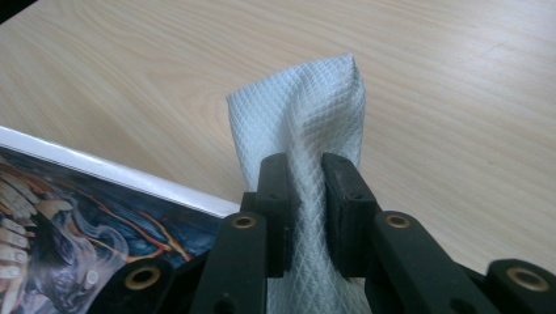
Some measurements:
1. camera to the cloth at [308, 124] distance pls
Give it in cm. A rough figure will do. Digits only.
9
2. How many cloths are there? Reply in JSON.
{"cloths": 1}
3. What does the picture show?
A black gripper holds a piece of light, textured cloth over a pale wooden surface, next to an item with a colourful illustration.
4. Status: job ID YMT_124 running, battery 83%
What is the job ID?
The job ID is YMT_124.
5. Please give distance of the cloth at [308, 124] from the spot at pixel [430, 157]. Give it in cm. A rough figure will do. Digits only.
12
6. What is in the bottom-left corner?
It is a flat item with a white edge and a dark, colourful illustration, like a book or magazine.
